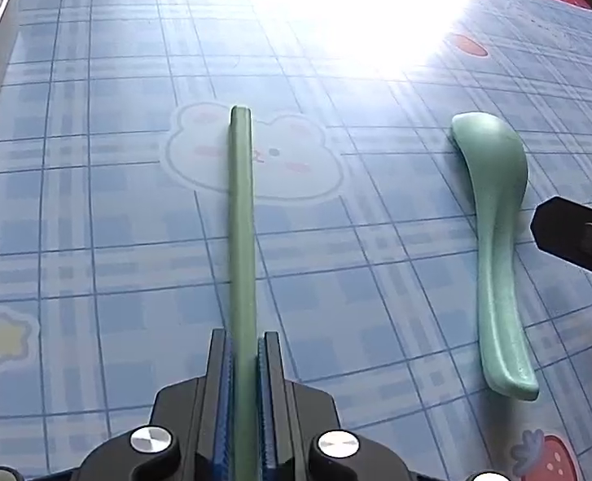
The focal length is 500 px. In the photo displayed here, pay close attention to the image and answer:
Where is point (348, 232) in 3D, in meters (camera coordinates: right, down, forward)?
(0.018, -0.003, 0.169)

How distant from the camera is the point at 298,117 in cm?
19.9

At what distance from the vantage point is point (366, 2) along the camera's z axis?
0.29 metres

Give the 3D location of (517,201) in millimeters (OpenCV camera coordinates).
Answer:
(89, -15, 187)

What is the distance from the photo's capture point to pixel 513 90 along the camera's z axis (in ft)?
0.88

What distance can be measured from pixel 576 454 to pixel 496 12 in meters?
0.33

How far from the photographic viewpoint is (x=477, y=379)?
0.15 metres

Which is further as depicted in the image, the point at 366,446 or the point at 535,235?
the point at 535,235

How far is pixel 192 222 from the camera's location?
0.16 metres

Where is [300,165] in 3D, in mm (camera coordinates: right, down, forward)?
(2, -27, 183)

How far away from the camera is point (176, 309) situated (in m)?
0.14

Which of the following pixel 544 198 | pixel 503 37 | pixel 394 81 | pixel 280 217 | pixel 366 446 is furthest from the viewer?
pixel 503 37

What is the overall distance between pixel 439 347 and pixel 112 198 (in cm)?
11.4

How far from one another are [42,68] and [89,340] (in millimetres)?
126

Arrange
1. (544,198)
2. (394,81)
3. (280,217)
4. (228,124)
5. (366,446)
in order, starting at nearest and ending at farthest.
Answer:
(366,446) < (280,217) < (228,124) < (544,198) < (394,81)

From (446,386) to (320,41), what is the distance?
0.585 ft

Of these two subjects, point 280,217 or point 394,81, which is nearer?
point 280,217

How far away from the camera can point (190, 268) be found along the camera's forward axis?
0.14 m

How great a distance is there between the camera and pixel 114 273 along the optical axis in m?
0.14

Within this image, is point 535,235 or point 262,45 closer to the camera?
point 535,235

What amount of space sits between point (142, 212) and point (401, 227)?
8.9 centimetres

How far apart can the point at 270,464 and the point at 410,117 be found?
0.581 feet

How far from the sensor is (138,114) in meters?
0.18
